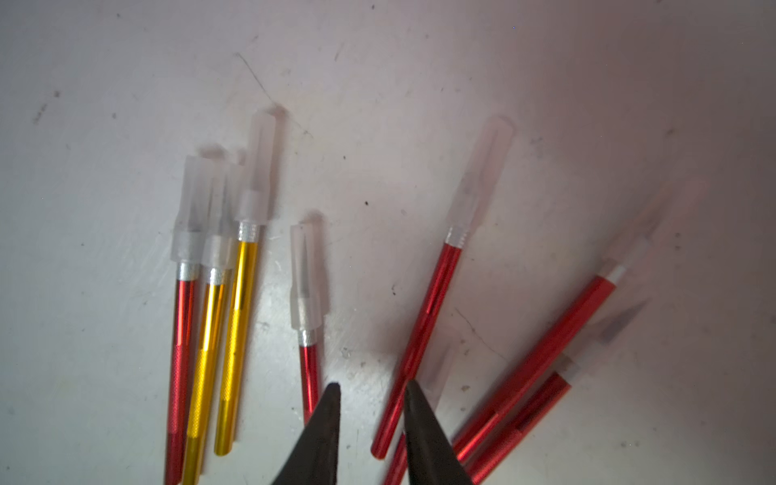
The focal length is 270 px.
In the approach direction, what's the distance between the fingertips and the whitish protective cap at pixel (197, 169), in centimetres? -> roughly 5.3 cm
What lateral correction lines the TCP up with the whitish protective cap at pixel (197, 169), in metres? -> left 0.076 m
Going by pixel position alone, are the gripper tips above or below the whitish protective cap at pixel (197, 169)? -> below
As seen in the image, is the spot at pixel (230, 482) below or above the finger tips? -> below
